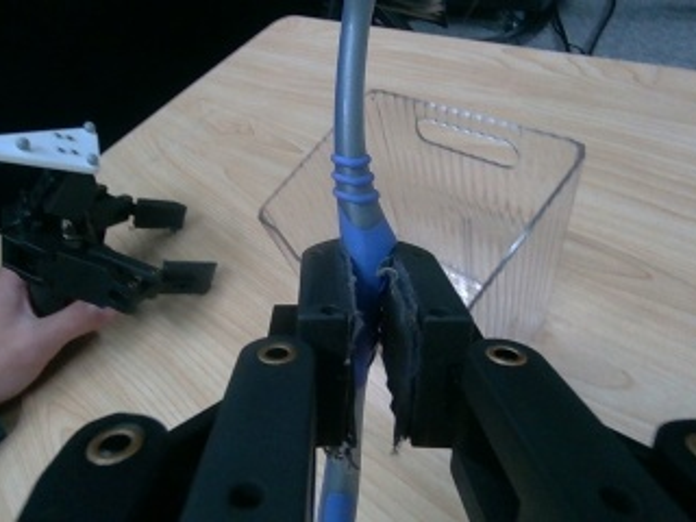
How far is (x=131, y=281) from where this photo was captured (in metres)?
0.289

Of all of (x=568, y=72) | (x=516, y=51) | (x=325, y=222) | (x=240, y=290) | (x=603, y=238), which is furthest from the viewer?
(x=516, y=51)

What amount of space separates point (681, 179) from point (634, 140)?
0.145ft

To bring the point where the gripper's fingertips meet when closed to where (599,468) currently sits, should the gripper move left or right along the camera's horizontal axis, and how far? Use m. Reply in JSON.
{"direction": "right", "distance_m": 0.026}

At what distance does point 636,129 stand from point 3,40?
1.028m

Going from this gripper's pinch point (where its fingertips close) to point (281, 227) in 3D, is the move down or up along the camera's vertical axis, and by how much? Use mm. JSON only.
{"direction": "up", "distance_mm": 23}

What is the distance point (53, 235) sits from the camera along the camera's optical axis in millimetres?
283

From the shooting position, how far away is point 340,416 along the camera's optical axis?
0.081 metres

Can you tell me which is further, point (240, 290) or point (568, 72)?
point (568, 72)

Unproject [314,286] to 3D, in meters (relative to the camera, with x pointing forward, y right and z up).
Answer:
(0.086, -0.006, -0.005)

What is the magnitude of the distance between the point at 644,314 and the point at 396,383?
22.2cm

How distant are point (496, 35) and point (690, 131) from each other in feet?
4.387

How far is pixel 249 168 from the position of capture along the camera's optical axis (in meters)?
0.430

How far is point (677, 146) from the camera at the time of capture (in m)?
0.318

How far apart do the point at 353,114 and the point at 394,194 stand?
197mm

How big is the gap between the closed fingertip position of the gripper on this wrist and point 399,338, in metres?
0.028

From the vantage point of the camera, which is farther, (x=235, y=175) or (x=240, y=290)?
(x=235, y=175)

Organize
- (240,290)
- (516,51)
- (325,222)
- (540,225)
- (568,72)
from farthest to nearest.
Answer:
(516,51) > (568,72) > (240,290) > (325,222) > (540,225)

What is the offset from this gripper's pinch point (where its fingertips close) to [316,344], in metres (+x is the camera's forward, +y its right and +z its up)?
(-0.035, -0.007, -0.007)

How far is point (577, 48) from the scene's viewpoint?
1.347 meters

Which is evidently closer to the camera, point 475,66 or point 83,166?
point 83,166

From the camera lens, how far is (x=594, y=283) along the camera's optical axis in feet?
0.894

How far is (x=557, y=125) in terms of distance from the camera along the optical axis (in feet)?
1.174

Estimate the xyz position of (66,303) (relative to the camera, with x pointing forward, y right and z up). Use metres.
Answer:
(0.306, -0.191, -0.029)

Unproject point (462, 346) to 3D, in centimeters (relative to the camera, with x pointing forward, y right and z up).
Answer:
(7.8, 1.8, -1.4)

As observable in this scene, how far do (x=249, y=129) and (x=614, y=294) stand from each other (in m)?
0.351

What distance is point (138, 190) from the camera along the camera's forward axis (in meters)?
0.451
